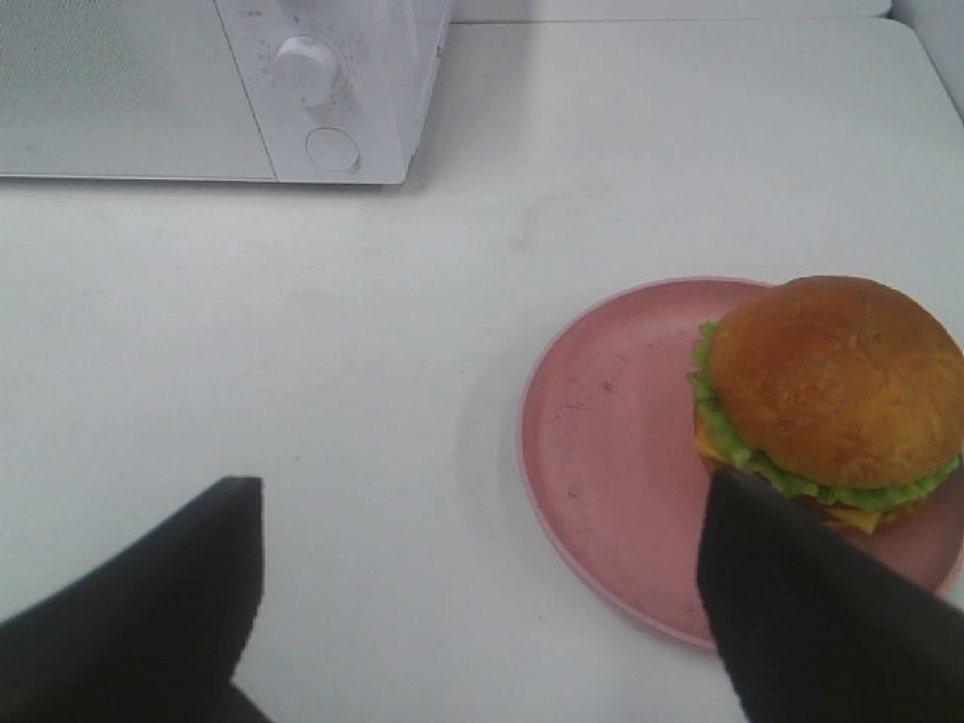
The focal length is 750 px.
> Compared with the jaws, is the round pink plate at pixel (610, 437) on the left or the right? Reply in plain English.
Right for the round pink plate.
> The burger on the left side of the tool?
no
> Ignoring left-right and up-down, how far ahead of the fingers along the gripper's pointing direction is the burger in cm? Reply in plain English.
That'd be 17.2cm.
